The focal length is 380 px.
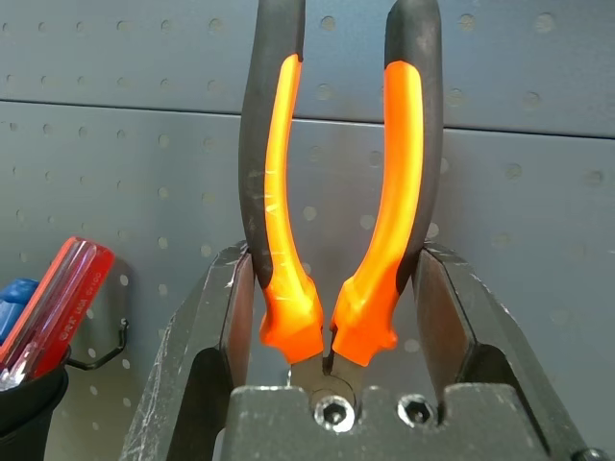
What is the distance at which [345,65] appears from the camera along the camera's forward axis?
148mm

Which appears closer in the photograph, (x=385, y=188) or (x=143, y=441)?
(x=143, y=441)

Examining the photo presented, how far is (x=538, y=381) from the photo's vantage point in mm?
77

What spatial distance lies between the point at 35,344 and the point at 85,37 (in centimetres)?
14.7

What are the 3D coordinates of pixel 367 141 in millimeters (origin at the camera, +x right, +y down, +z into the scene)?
(25, -34, 150)

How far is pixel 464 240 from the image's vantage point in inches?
5.65

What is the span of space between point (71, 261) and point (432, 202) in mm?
159

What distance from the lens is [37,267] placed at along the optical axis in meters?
0.223

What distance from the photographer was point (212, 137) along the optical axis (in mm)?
172

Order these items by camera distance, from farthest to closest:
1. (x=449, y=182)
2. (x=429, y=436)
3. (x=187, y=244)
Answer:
(x=187, y=244)
(x=449, y=182)
(x=429, y=436)

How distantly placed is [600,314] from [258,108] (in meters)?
0.135

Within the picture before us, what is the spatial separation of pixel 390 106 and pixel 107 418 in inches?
9.37

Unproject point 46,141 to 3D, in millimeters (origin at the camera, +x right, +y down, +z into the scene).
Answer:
(-140, -48, 207)

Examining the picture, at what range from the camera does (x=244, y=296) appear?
0.369 feet

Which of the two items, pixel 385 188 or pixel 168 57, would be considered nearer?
pixel 385 188

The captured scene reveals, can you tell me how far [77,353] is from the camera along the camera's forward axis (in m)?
0.226

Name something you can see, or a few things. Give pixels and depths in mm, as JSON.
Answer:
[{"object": "pliers", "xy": [401, 182], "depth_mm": 115}, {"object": "pegboard", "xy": [538, 192], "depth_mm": 133}]

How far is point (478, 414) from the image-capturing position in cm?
6.6
